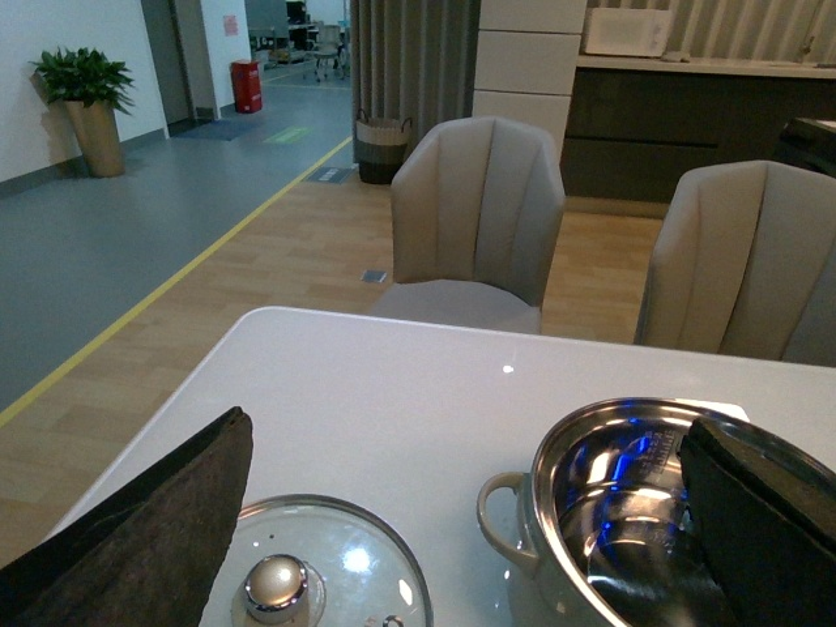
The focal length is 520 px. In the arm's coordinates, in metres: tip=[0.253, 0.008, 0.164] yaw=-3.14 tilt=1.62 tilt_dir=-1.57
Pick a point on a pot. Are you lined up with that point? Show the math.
Pot: pixel (575, 457)
Spot straight below the gripper: below the image
Gap right in the image ≈ 0.123 m
Gap up in the image ≈ 0.238 m
Image right, in the arm's axes = (cos(yaw), sin(yaw)) = (cos(-3.14), sin(-3.14)) = (-1.000, -0.002)
Image up, in the arm's axes = (-sin(yaw), cos(yaw)) = (0.002, -1.000)
Move = gap right × image right + gap up × image up = 0.123 × (-1.000, -0.002) + 0.238 × (0.002, -1.000) = (-0.123, -0.238) m
Goal = tip + move = (0.253, 0.008) + (-0.123, -0.238) = (0.130, -0.230) m
Distance to move = √((-0.123)² + (-0.238)²) = 0.268 m
Lined up (within 0.02 m)? 0.268 ≥ 0.02, so no
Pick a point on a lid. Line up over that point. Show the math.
Lid: pixel (328, 550)
Spot straight below the gripper: below the image
Gap right in the image ≈ -0.080 m
Gap up in the image ≈ 0.240 m
Image right, in the arm's axes = (cos(yaw), sin(yaw)) = (cos(-3.14), sin(-3.14)) = (-1.000, -0.002)
Image up, in the arm's axes = (-sin(yaw), cos(yaw)) = (0.002, -1.000)
Move = gap right × image right + gap up × image up = -0.080 × (-1.000, -0.002) + 0.240 × (0.002, -1.000) = (0.080, -0.240) m
Goal = tip + move = (0.253, 0.008) + (0.080, -0.240) = (0.333, -0.232) m
Distance to move = √(0.080² + (-0.240)²) = 0.253 m
Lined up before the move (within 0.02 m)? 0.253 ≥ 0.02, so no
